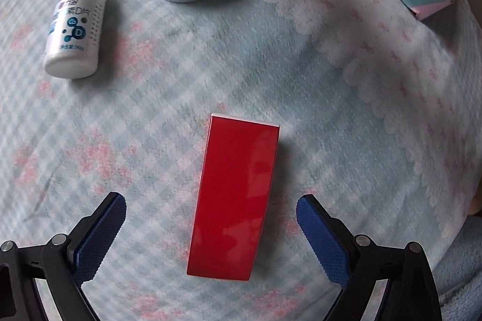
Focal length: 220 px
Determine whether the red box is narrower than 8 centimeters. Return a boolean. True
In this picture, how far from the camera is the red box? The distance between the lens and the red box is 12 centimeters.
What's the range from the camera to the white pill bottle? Relative to the camera, the white pill bottle sits at a depth of 12 centimeters.
